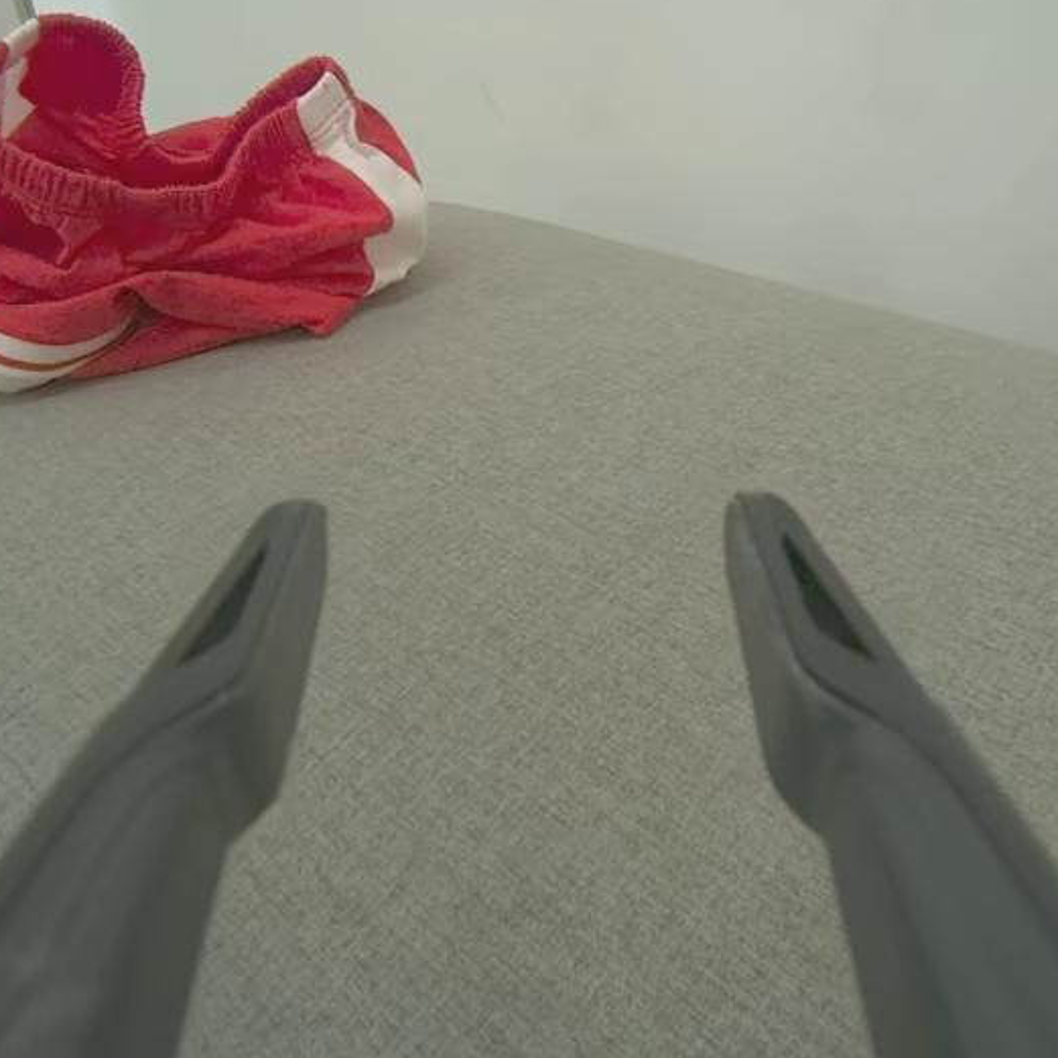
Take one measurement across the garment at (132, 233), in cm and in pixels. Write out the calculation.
Physical span ≈ 13.0 cm
Opposite edges: (96, 19), (155, 363)
Span in the image = √((155 - 96)² + (363 - 19)²) = 349 px
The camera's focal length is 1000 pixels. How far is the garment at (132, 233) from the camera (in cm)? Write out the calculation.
Depth = focal length × physical span / span in the image = 1000 × 13.0 / 349 = 37.2 cm
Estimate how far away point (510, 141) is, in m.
0.736
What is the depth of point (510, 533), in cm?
27.6
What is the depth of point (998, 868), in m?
0.067
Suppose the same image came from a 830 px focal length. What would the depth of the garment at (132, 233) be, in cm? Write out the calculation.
Depth = focal length × physical span / span in the image = 830 × 13.0 / 349 = 30.9 cm
